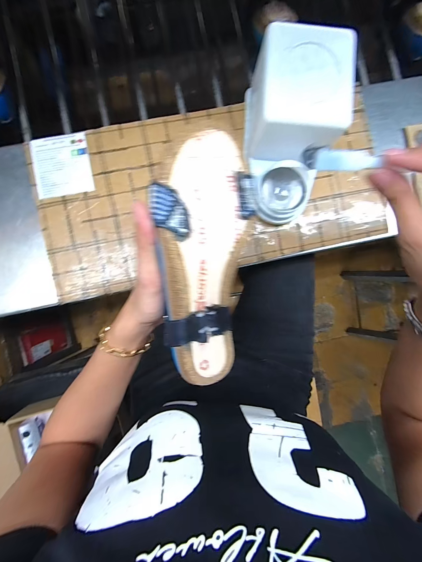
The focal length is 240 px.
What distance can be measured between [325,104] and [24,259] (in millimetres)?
430

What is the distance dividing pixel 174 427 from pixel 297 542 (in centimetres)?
11.2

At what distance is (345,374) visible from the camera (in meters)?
1.17

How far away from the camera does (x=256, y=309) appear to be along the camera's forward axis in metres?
0.49

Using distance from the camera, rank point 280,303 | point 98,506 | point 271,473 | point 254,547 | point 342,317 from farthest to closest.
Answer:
1. point 342,317
2. point 280,303
3. point 271,473
4. point 98,506
5. point 254,547

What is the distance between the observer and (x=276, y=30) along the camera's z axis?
24.9cm

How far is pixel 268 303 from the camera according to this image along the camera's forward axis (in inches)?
18.88

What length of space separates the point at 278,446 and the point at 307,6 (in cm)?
73.3

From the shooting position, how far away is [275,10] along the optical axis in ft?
1.15

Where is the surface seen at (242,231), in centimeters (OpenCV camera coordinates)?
(2.6, -4.1, 19.5)

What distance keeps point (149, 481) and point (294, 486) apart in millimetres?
108

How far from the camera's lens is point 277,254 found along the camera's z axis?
349mm

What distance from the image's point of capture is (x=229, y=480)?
17.5 cm

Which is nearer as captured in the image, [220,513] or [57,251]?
[220,513]

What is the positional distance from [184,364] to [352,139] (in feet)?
1.30

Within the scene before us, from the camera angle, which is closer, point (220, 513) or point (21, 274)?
point (220, 513)

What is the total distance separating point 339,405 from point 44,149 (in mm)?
1458

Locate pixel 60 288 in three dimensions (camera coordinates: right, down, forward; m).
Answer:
(-0.211, 0.010, 0.333)

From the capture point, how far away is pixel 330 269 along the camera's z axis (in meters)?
1.19

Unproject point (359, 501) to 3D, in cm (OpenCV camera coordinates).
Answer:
(11.1, 16.6, 17.8)

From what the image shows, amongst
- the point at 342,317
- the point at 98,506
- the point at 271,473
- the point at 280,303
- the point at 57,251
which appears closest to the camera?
the point at 98,506

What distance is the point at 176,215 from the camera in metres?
0.17

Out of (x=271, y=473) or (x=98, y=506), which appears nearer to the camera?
(x=98, y=506)
